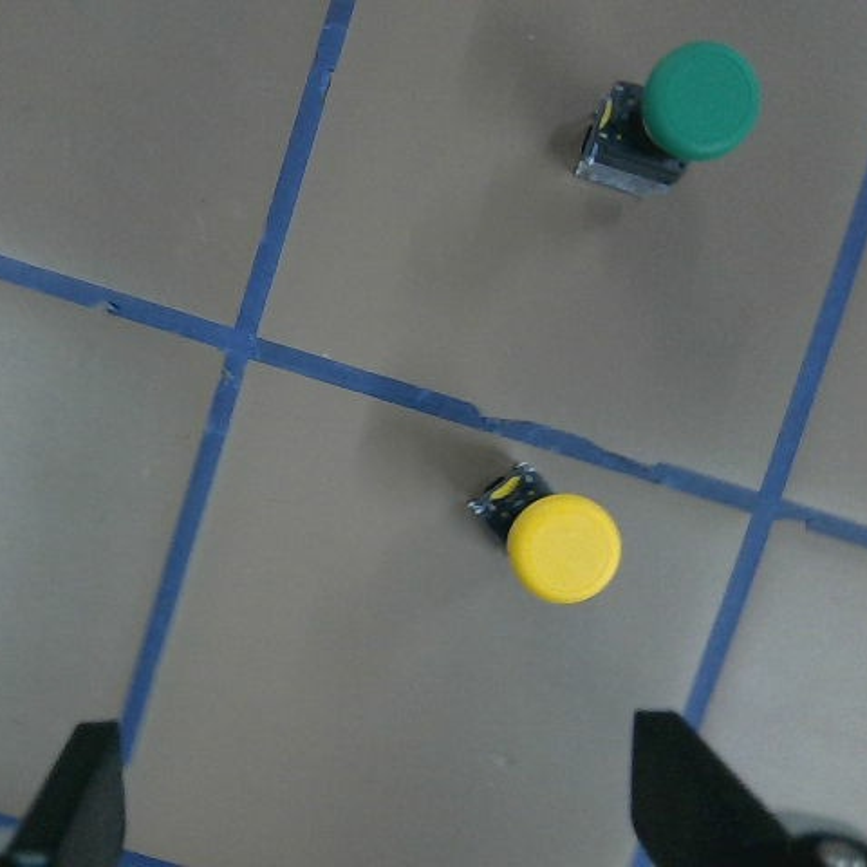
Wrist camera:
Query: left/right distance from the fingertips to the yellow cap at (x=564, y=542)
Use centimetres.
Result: right by 7.5 cm
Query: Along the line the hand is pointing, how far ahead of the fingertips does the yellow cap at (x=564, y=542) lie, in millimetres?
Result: 128 mm
